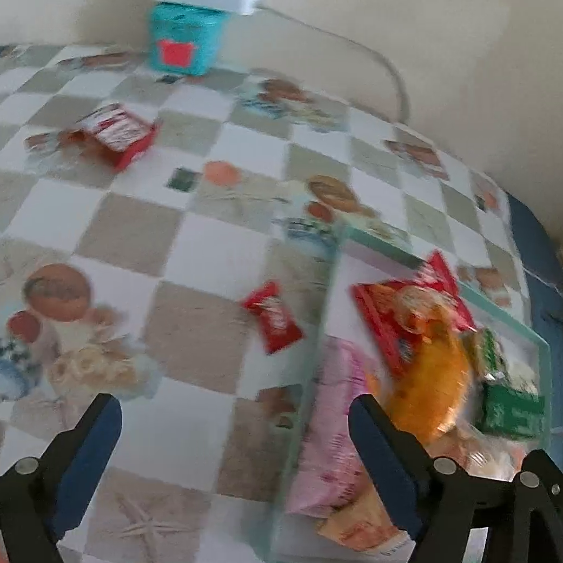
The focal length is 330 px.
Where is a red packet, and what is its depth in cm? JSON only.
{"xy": [272, 317], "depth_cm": 20.7}
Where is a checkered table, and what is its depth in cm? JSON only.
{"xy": [180, 241], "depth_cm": 23.0}
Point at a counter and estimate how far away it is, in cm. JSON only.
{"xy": [137, 241], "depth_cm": 22.4}
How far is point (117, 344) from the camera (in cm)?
19.5
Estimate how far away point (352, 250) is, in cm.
24.5
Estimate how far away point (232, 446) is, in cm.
18.6
